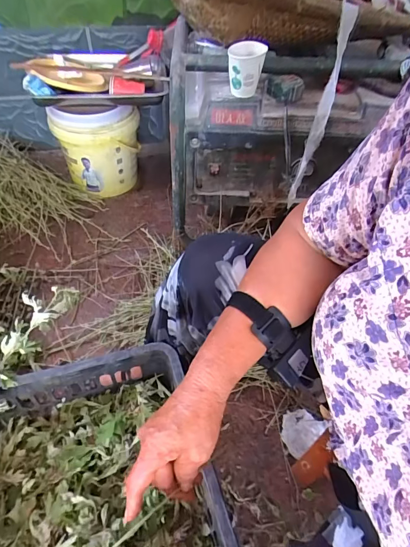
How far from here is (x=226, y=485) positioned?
0.71m

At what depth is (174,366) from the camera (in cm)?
58.6

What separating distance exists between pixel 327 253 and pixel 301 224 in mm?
42

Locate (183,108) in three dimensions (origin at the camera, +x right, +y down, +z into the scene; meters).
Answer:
(-0.047, -0.353, 0.786)

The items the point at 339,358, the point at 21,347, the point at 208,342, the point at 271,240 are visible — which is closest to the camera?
the point at 339,358

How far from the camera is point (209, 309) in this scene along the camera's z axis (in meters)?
0.48

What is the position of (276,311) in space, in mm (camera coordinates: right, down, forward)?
(74, 39, 382)

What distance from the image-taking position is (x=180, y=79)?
2.399 feet

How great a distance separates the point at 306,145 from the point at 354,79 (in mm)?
165

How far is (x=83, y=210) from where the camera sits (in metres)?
1.24

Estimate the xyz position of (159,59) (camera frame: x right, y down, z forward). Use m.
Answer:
(-0.147, -0.688, 1.179)

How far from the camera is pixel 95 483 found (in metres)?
0.53

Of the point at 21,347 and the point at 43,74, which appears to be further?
the point at 43,74

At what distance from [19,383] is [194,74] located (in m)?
0.70

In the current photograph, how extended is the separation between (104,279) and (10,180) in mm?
528

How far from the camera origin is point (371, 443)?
0.27m

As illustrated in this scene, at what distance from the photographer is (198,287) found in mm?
471

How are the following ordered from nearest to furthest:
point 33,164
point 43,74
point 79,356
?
point 79,356 < point 43,74 < point 33,164

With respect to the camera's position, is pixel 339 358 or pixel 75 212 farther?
pixel 75 212

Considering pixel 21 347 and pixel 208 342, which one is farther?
pixel 21 347

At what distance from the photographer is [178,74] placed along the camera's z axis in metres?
0.74

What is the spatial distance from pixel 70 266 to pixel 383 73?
2.991 ft

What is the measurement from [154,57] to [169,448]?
1.19 m
